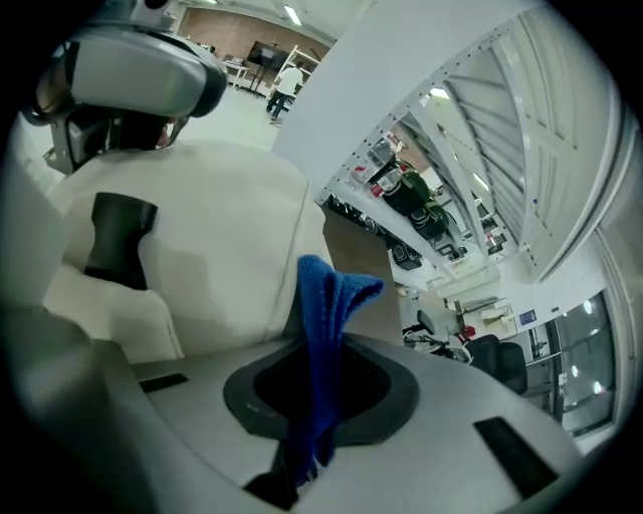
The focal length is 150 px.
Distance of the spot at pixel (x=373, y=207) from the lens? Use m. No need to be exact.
Close to 0.73 meters.
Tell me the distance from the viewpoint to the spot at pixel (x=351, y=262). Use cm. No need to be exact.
Looks like 39 centimeters.
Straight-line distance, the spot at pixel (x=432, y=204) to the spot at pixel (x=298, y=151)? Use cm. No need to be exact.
I get 100 centimeters.
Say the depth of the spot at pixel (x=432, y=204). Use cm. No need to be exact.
92 centimeters, roughly.
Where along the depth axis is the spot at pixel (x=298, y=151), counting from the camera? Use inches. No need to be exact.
16 inches, roughly.
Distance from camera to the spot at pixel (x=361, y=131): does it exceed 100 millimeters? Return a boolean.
true
